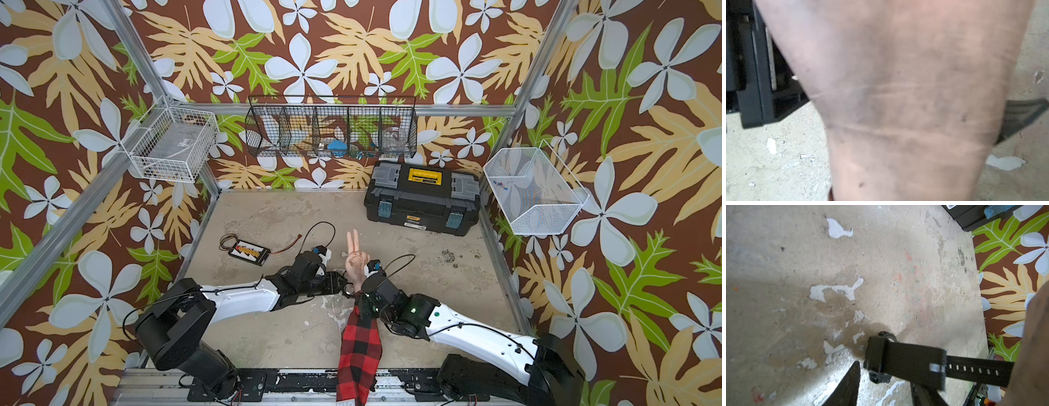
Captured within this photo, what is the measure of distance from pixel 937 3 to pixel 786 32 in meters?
0.035

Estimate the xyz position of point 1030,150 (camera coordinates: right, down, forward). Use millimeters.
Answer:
(105, 34, 181)

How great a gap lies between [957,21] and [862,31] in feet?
0.071

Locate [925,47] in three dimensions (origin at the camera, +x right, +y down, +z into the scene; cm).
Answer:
(0.9, -1.2, 5.6)

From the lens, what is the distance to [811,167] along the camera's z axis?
9.77 inches

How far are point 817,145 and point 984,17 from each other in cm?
22.1

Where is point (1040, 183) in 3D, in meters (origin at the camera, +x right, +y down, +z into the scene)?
(0.110, 0.055, 0.176)

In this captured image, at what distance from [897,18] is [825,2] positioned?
0.016m

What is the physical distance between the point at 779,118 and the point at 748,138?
0.193m

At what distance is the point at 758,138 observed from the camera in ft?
0.910

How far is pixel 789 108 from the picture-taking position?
125mm

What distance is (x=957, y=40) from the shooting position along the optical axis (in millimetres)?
56

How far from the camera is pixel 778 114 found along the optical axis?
0.396 ft

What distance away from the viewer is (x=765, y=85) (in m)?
0.114

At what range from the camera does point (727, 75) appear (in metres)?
0.102

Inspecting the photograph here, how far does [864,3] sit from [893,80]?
0.056ft

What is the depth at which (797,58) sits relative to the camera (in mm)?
61

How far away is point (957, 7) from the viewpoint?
0.177 feet
